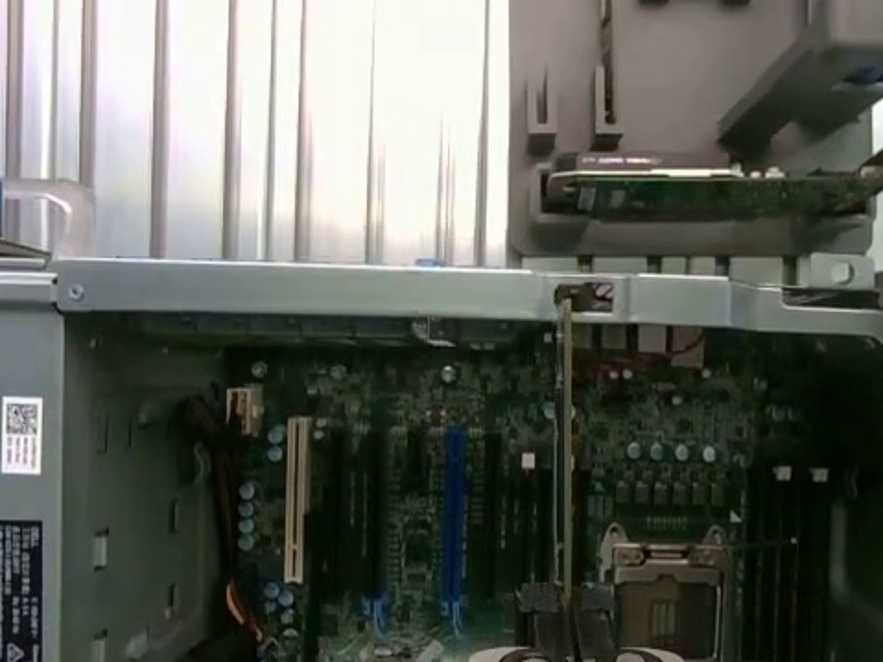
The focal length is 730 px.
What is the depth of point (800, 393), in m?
0.401
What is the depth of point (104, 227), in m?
0.398
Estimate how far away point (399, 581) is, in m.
0.391
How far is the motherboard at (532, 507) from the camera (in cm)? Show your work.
Real size ≈ 27.7 cm
Edges: (237, 530), (753, 491)
Size in pixels = √((753 - 237)² + (530 - 491)²) = 517 px
Depth = focal length × real size / size in pixels = 730 × 27.7 / 517 = 39.1 cm
